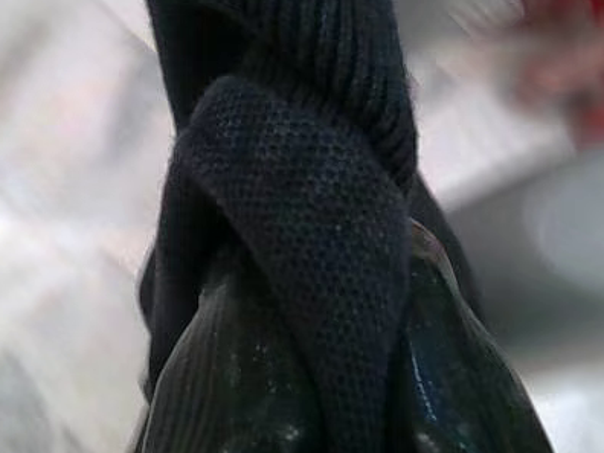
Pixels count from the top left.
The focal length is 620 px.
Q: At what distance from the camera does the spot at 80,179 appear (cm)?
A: About 87.4 cm.
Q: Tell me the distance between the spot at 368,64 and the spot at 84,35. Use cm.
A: It comes to 98.6 cm.
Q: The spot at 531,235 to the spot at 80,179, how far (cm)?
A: 75.2 cm
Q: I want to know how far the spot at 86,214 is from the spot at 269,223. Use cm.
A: Best guess: 85.8 cm.
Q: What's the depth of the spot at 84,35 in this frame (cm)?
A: The spot at 84,35 sits about 93.9 cm away.
